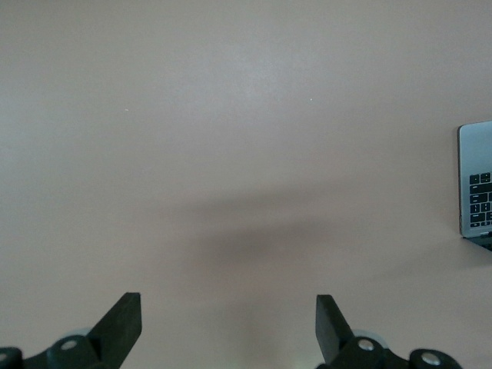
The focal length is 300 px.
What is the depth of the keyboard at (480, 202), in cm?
57.1
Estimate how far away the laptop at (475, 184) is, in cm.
56.0
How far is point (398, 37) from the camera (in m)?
0.498
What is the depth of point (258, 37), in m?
0.503
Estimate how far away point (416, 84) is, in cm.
51.2
